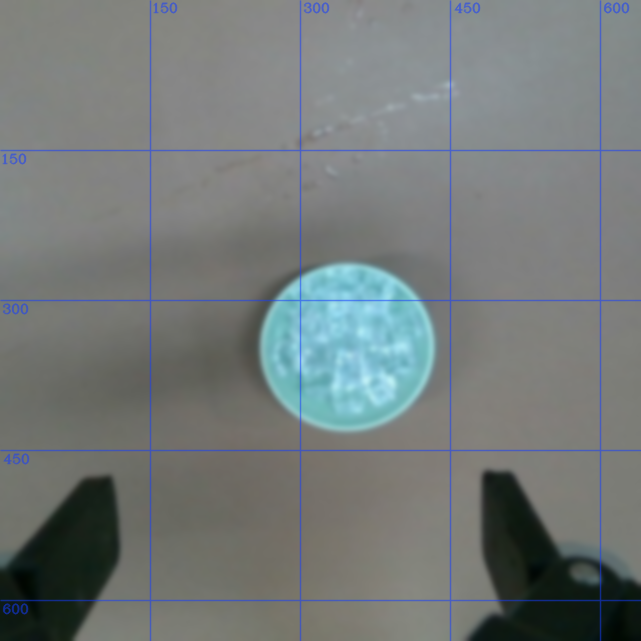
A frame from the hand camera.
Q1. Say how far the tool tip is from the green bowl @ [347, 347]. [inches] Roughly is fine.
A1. 13 in

